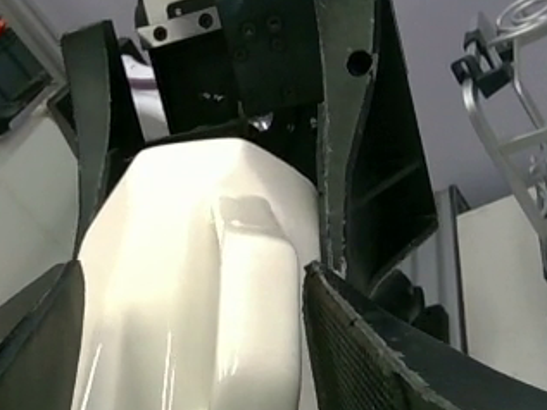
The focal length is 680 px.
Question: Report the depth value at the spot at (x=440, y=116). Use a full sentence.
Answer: From where the picture was taken, the spot at (x=440, y=116) is about 77.6 centimetres away.

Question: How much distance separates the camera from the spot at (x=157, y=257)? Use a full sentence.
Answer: The distance from the camera to the spot at (x=157, y=257) is 16.5 centimetres.

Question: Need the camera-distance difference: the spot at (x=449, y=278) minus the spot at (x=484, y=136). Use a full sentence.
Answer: Along the optical axis, the spot at (x=449, y=278) is offset behind the spot at (x=484, y=136) by 25.7 centimetres.

